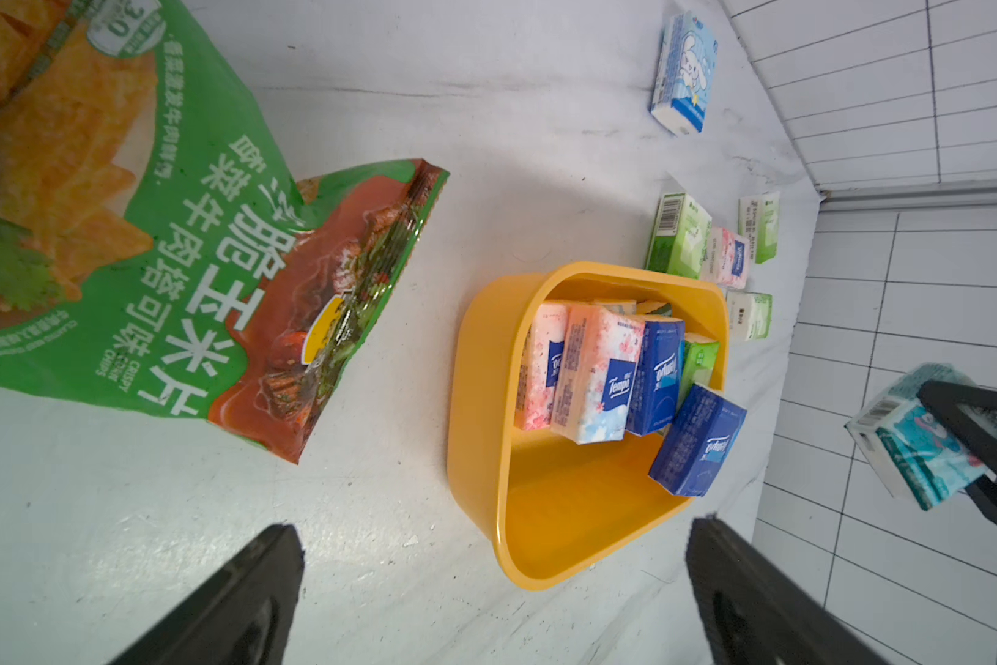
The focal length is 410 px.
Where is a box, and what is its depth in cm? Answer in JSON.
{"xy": [701, 438], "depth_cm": 28.6}
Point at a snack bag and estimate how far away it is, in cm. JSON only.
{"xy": [109, 255], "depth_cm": 11.1}
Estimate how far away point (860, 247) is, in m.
0.685
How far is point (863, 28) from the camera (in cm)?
41.5
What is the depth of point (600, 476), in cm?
32.1
